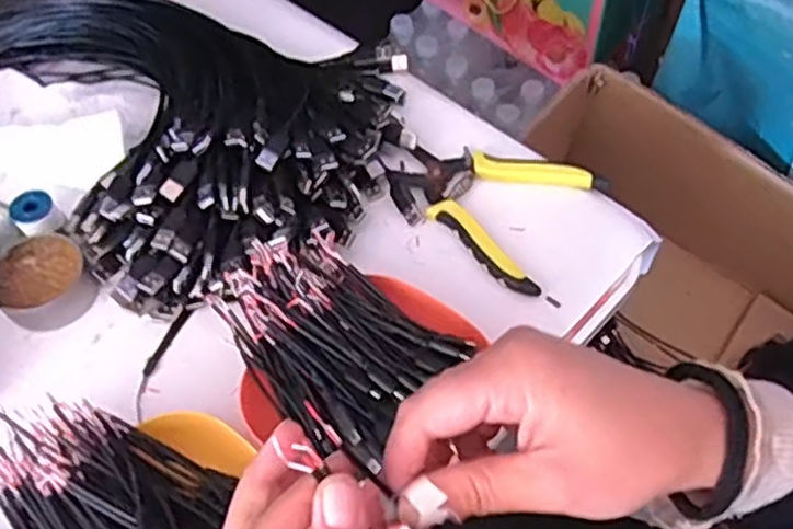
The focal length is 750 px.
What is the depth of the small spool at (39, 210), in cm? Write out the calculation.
Edge pixels: (23, 192), (50, 233)
True size ≈ 3.6 cm
Size in pixels = √((50 - 23)² + (233 - 192)²) = 49 px
Distance = focal length · true size / size in pixels = 750 · 3.6 / 49 = 55.1 cm
